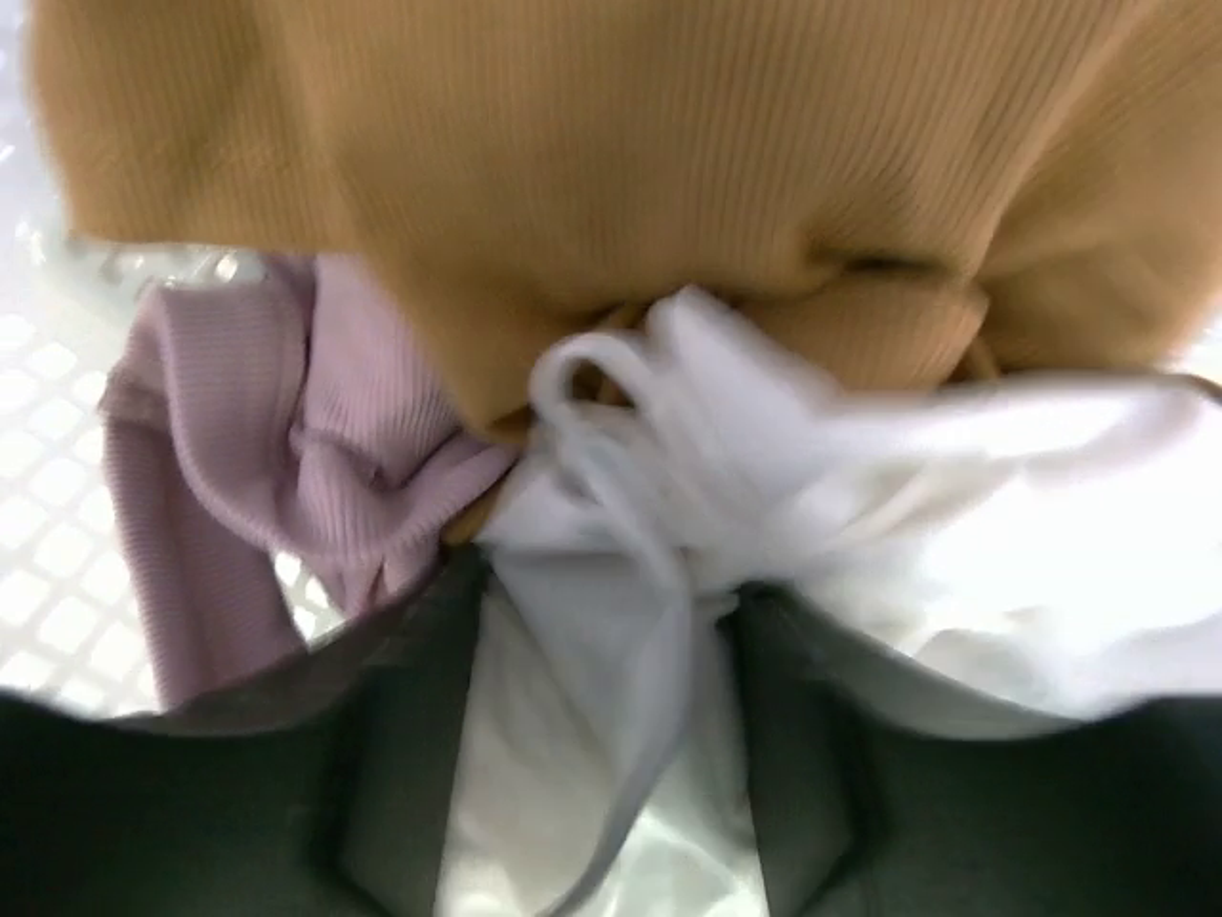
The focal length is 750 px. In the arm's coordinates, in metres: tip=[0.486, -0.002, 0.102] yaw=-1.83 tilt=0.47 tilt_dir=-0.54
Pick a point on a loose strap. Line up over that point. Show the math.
Loose strap: at (663, 660)
Going straight down, the gripper lands at: (604, 561)
Gap right in the image ≈ 0.006 m
Gap up in the image ≈ 0.003 m
Image right, in the arm's axes = (cos(yaw), sin(yaw)) = (cos(-1.83), sin(-1.83)) = (-0.256, -0.967)
Image up, in the arm's axes = (-sin(yaw), cos(yaw)) = (0.967, -0.256)
Move = gap right × image right + gap up × image up = 0.006 × (-0.256, -0.967) + 0.003 × (0.967, -0.256) = (0.001, -0.007) m
Target = tip + move = (0.486, -0.002) + (0.001, -0.007) = (0.487, -0.009) m
Length of the move = √(0.001² + (-0.007)²) = 0.007 m
Already lined up (within 0.02 m)? 0.007 < 0.02, so yes
